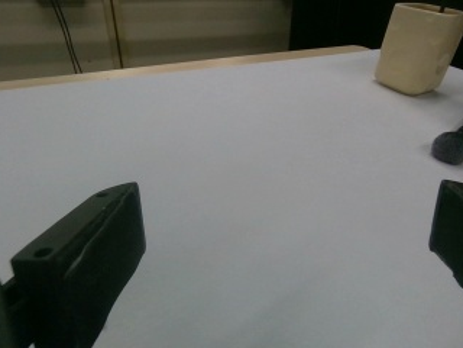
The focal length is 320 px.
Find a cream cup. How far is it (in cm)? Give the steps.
Location: (421, 47)
Endpoints: (384, 36), (451, 58)
Size in pixels = √((451 − 384)² + (58 − 36)²) = 71 px
True size ≈ 9.7 cm
Distance from the camera = focal length × true size / size in pixels = 320 × 9.7 / 71 = 43.7 cm
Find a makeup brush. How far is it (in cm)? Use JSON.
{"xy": [459, 137], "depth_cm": 30.7}
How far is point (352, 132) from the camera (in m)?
0.344
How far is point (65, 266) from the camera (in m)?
0.060
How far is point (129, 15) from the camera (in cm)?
135.6
